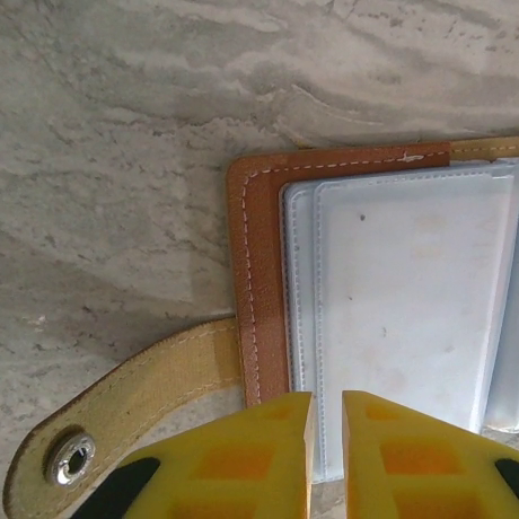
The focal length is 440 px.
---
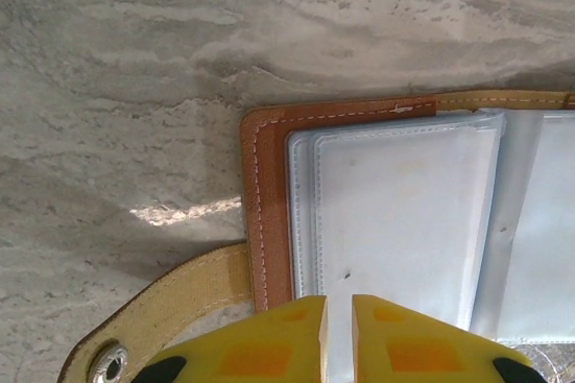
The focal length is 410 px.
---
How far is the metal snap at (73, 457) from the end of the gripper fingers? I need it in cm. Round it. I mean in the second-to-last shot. ~5 cm.
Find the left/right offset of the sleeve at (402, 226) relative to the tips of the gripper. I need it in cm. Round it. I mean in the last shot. 2 cm right.
